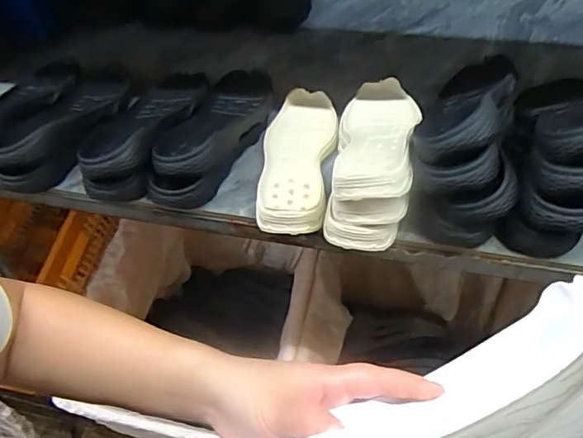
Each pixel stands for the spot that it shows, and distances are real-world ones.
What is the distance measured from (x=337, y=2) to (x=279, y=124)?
50.4 centimetres

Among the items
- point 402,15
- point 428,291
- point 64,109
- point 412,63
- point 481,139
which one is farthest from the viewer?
point 428,291

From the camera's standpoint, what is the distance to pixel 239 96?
799 millimetres

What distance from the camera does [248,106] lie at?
77.0cm

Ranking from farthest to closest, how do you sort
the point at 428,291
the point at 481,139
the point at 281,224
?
the point at 428,291 → the point at 281,224 → the point at 481,139

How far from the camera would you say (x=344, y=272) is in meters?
1.440

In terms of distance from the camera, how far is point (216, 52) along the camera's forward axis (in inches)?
39.39

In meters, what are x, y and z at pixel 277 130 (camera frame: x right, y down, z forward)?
(-0.022, -0.133, 0.751)

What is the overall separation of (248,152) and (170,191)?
156 millimetres

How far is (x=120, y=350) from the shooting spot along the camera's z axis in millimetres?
371

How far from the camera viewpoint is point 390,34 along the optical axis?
1.001m

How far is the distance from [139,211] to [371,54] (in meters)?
0.549

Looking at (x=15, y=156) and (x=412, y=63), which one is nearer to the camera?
(x=15, y=156)

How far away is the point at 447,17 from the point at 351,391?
2.977ft

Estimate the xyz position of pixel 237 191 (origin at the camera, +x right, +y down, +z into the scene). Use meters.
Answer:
(-0.074, -0.038, 0.680)

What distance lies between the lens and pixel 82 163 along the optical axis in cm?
62.6

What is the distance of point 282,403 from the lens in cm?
30.3

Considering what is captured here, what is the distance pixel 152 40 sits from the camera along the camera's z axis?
3.429ft

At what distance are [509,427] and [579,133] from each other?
0.348 meters

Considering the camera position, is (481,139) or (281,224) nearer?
(481,139)

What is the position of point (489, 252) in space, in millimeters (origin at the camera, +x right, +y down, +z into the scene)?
(232, 39, 582)

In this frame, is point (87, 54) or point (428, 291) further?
point (428, 291)

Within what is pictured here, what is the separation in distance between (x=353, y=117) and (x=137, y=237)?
681mm
